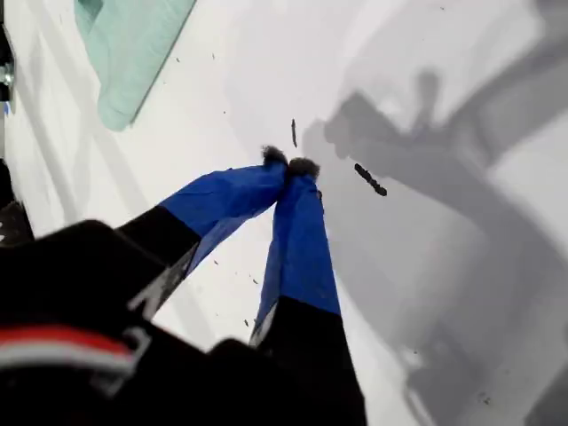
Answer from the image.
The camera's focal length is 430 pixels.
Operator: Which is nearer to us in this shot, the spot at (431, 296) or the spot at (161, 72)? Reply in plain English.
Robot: It's the spot at (431, 296).
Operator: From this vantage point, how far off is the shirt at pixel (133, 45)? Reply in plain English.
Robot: Roughly 23.7 centimetres.
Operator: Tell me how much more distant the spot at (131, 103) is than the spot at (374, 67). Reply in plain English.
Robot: 13.1 centimetres, approximately.
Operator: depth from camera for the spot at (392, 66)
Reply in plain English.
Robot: Maybe 12.5 centimetres.
